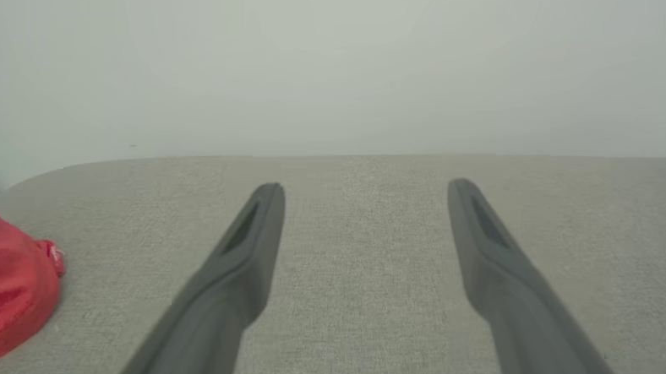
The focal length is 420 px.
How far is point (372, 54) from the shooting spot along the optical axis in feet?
1.931

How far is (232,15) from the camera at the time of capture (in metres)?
0.578

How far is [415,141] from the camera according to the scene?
2.139 feet

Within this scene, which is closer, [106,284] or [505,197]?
[106,284]

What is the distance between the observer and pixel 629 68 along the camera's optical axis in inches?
22.25

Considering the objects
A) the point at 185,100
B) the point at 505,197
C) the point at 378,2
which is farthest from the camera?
the point at 185,100

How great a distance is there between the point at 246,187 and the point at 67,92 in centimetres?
42.3

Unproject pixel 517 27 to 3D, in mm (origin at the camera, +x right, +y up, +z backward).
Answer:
(263, 229, -551)

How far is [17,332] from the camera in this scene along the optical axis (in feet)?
0.867

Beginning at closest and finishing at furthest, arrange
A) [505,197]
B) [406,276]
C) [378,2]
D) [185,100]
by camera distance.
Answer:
[406,276]
[505,197]
[378,2]
[185,100]

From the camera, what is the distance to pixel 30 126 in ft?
2.270

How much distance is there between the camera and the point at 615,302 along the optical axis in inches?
9.99

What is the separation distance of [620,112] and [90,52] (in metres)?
0.812

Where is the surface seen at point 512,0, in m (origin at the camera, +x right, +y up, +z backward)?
(0.249, 0.261, -0.534)

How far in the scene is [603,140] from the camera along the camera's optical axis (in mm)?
625

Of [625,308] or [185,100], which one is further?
[185,100]

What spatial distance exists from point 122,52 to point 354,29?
0.336m

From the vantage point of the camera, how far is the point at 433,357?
9.20 inches

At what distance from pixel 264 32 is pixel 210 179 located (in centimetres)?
25.7

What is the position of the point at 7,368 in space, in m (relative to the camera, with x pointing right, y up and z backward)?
(-0.185, -0.103, -0.254)

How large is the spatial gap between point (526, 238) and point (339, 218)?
0.154 meters

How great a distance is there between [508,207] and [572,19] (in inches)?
14.42

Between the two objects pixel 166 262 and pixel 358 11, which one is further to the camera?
pixel 358 11
